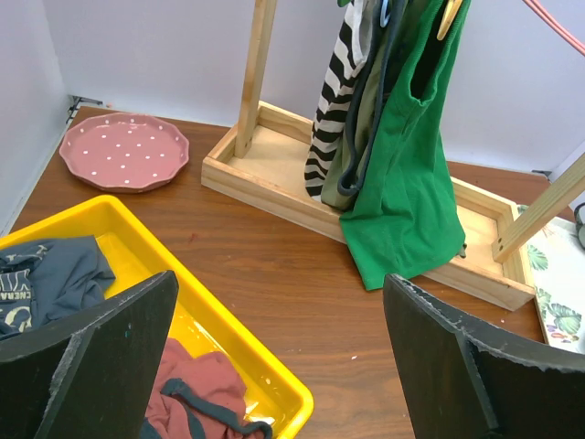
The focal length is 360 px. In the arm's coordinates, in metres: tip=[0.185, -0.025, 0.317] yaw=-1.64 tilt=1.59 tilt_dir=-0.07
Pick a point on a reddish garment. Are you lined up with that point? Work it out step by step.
Reddish garment: pixel (196, 384)
Going straight down, the gripper lands: below the picture
Offset right in the picture ≈ -0.034 m
Offset up in the picture ≈ 0.042 m
Picture right, in the arm's axes = (cos(yaw), sin(yaw)) = (cos(-1.64), sin(-1.64)) = (-0.069, -0.998)
Picture up, in the arm's axes = (-sin(yaw), cos(yaw)) = (0.998, -0.069)
Move = offset right × picture right + offset up × picture up = -0.034 × (-0.069, -0.998) + 0.042 × (0.998, -0.069) = (0.044, 0.031) m
New position = tip + move = (0.185, -0.025) + (0.044, 0.031) = (0.229, 0.006) m
Distance to move = √(0.044² + 0.031²) = 0.054 m
Lined up (within 0.02 m)? 0.054 ≥ 0.02, so no
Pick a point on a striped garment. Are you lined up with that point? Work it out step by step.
Striped garment: pixel (334, 101)
Going straight down, the gripper lands: below the picture
Offset right in the picture ≈ 0.081 m
Offset up in the picture ≈ 0.344 m
Picture right, in the arm's axes = (cos(yaw), sin(yaw)) = (cos(-1.64), sin(-1.64)) = (-0.069, -0.998)
Picture up, in the arm's axes = (-sin(yaw), cos(yaw)) = (0.998, -0.069)
Move = offset right × picture right + offset up × picture up = 0.081 × (-0.069, -0.998) + 0.344 × (0.998, -0.069) = (0.338, -0.105) m
New position = tip + move = (0.185, -0.025) + (0.338, -0.105) = (0.523, -0.130) m
Distance to move = √(0.338² + (-0.105)²) = 0.354 m
Lined up (within 0.02 m)? 0.354 ≥ 0.02, so no
